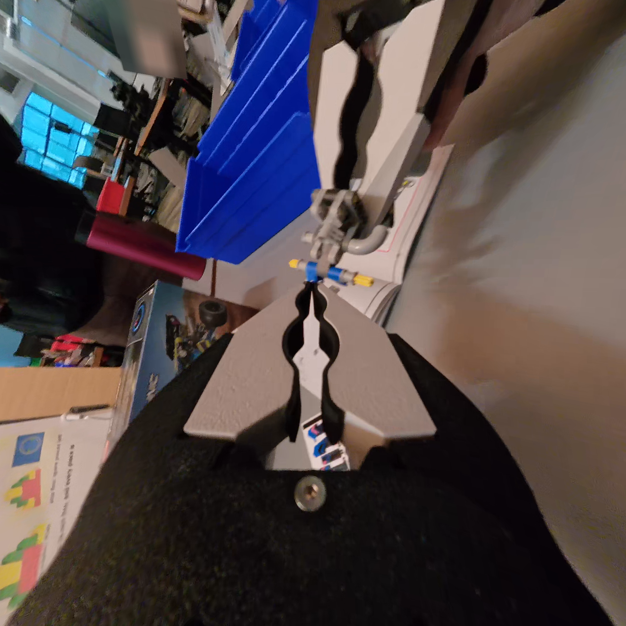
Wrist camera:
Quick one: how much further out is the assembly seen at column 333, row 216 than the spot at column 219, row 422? 6.2 cm.
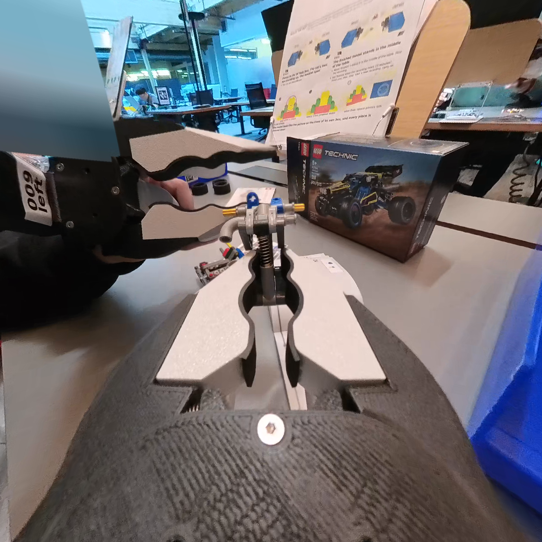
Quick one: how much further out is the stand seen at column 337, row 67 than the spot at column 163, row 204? 26.9 cm.
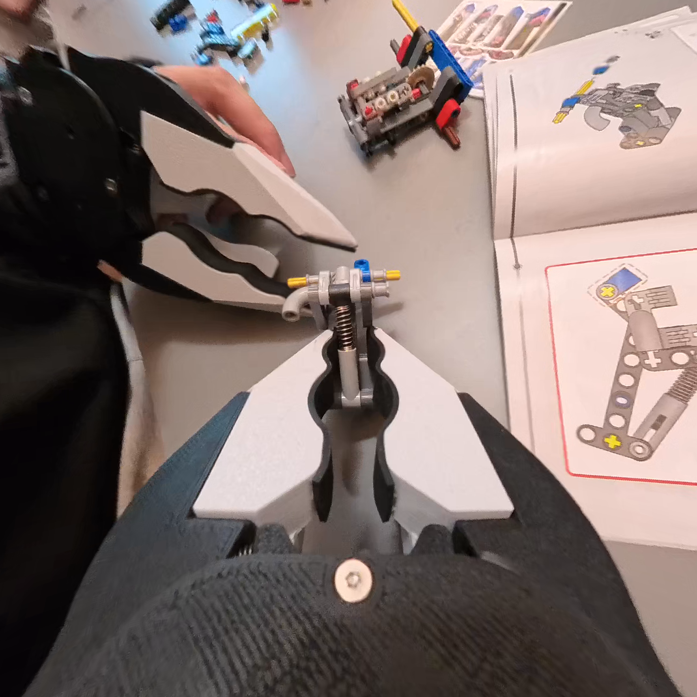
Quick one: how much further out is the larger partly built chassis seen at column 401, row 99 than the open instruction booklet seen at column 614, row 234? 5.8 cm.
